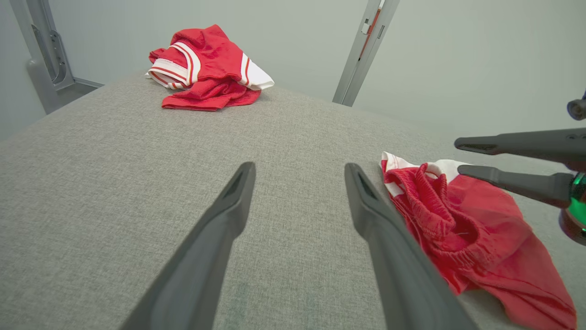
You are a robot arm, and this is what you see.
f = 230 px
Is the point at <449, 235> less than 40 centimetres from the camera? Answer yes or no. yes
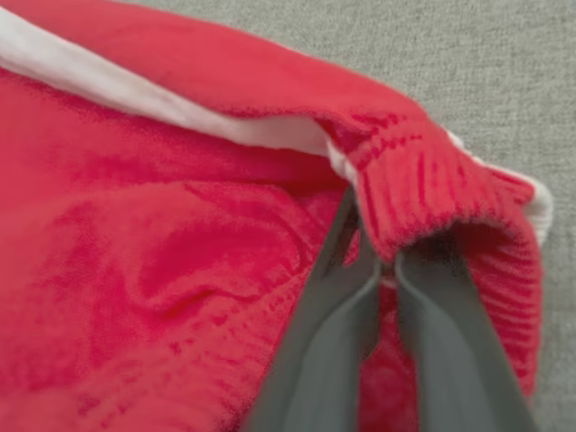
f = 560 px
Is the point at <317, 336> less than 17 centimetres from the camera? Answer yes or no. yes
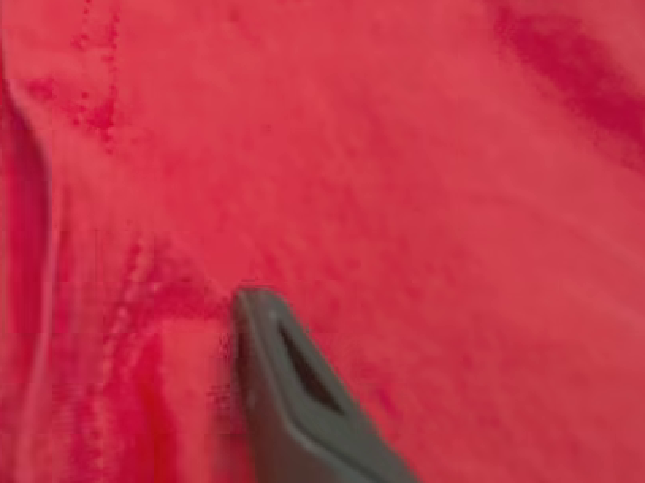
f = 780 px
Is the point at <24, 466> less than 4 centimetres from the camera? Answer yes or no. no
